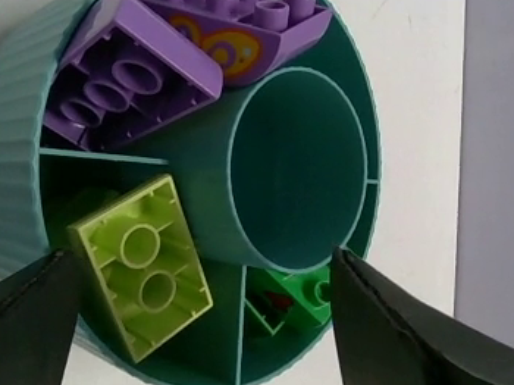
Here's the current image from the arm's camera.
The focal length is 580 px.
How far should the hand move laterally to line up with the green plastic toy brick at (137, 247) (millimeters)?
left 20 millimeters

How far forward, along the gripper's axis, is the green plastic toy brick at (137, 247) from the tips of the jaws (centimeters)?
1.3 centimeters

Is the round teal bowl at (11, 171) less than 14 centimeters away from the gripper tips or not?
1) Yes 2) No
1

